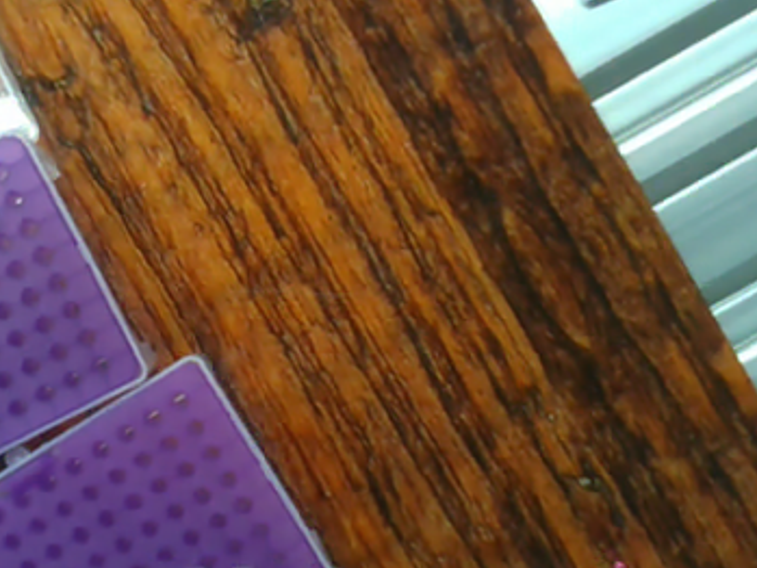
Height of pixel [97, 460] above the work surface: 4.6 cm
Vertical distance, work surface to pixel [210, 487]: 4.5 cm
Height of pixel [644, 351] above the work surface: 0.0 cm
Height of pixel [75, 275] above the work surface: 4.5 cm
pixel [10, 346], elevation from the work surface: 4.5 cm
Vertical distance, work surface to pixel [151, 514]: 4.6 cm
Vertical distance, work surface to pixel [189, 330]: 0.0 cm
